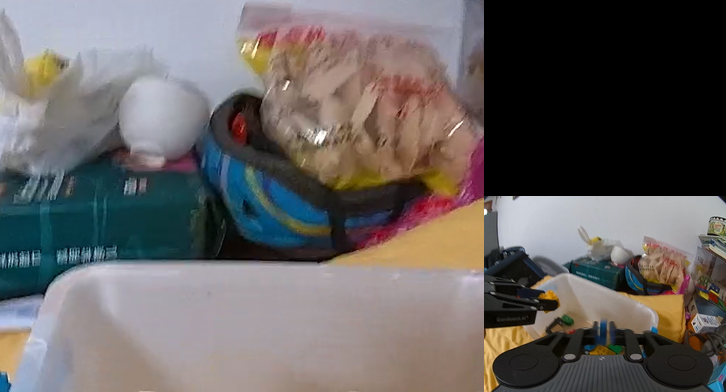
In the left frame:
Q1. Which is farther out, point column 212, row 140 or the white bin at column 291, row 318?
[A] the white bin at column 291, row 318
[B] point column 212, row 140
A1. B

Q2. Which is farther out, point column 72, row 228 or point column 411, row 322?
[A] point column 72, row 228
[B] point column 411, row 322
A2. A

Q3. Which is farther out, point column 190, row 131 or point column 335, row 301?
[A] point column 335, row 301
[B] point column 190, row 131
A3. B

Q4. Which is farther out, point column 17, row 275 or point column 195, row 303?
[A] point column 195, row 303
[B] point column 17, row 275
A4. B

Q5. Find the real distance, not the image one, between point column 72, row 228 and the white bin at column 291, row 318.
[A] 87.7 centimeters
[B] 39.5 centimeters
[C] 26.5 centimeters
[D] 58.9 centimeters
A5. C

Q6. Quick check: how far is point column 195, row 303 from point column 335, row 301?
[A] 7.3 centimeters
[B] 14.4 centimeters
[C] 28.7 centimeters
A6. A

